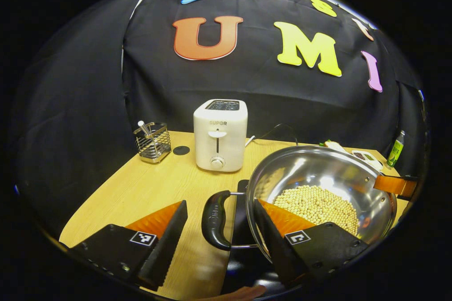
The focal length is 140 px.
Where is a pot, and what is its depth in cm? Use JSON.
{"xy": [310, 166], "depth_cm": 23.7}
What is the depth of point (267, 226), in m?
0.09
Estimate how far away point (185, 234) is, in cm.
18.0
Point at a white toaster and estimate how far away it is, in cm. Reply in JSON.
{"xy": [221, 115], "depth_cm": 28.0}
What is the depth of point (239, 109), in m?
0.34
